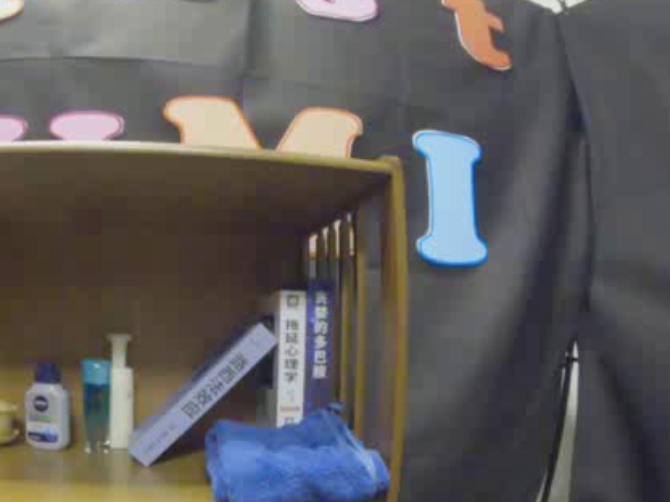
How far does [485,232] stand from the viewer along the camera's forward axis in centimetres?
106.3

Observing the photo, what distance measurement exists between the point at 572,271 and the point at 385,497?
35.02 inches

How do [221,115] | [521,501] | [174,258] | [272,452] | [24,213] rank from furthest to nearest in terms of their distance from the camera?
[521,501] → [221,115] → [174,258] → [24,213] → [272,452]

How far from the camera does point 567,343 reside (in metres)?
1.135

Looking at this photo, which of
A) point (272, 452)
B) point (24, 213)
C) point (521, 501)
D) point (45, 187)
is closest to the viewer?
point (272, 452)

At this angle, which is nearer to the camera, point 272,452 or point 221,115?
point 272,452

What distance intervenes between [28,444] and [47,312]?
0.231 meters

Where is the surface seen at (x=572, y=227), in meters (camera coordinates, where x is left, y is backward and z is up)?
(-0.567, -1.175, 0.086)

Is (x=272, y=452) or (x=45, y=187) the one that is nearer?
(x=272, y=452)

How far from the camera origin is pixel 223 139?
2.860 ft

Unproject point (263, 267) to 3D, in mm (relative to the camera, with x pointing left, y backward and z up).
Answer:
(113, -834, -30)

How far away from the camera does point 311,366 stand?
65.0cm

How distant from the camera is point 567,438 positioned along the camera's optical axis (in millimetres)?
1162

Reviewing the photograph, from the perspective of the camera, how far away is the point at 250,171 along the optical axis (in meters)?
0.551

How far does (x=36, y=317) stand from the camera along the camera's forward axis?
0.694 m

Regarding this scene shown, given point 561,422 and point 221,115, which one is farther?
point 561,422

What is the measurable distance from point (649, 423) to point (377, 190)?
2.992 ft

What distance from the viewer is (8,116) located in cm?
74.2

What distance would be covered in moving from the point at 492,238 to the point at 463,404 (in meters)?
0.387

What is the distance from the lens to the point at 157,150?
0.480 meters

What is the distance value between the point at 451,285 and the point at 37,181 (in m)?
0.761

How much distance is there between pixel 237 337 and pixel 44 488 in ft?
1.219

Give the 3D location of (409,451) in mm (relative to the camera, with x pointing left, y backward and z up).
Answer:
(-153, -921, -422)
